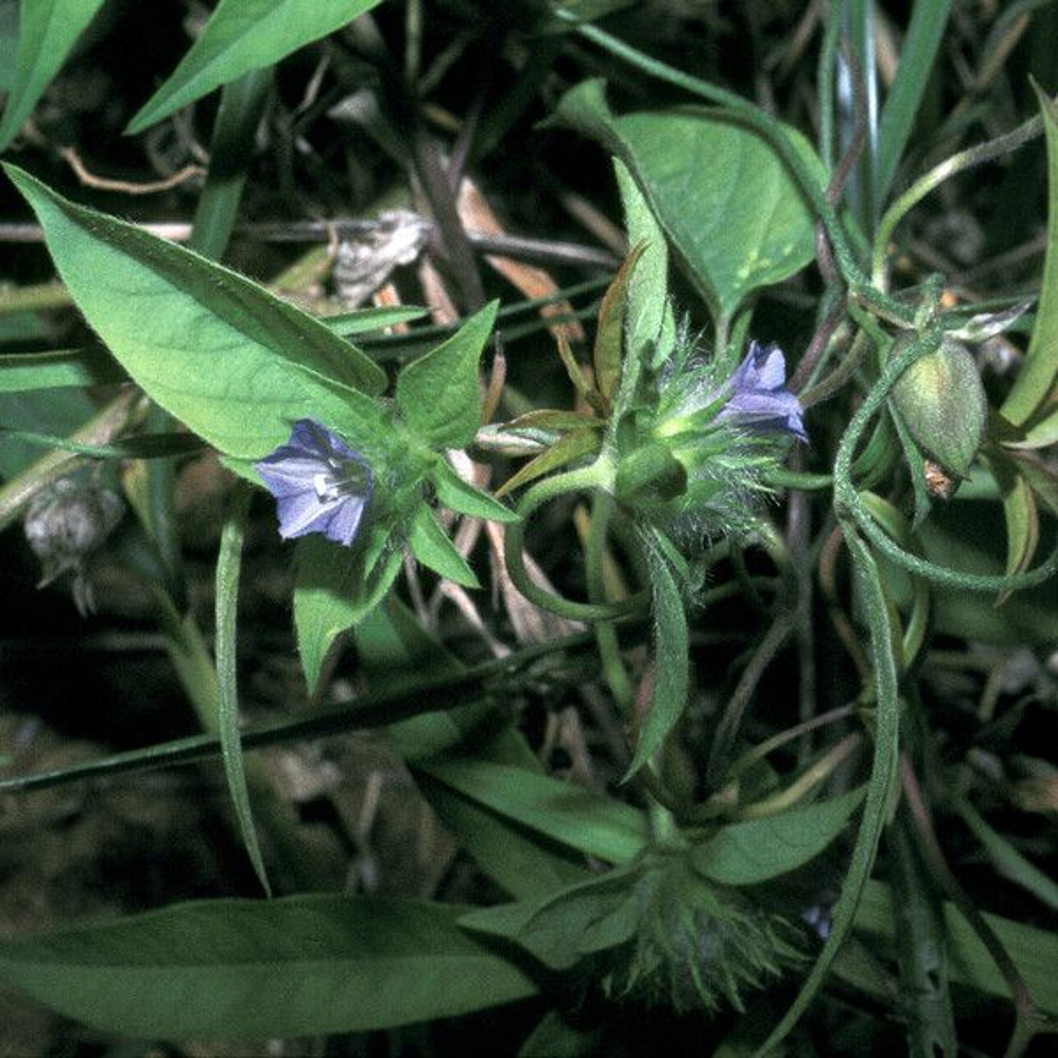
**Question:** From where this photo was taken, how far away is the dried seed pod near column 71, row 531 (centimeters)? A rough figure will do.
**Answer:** Maybe 21 cm.

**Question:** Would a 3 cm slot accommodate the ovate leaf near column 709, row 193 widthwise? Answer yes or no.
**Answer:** Yes.

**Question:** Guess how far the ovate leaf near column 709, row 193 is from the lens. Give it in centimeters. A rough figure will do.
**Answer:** Roughly 22 cm.

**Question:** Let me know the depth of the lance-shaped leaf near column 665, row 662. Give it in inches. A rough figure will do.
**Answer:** Estimated at 7 in.

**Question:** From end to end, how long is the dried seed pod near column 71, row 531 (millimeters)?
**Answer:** I make the dried seed pod near column 71, row 531 about 14 mm.

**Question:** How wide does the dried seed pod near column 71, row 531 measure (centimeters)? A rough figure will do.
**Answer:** It's about 1 cm across.

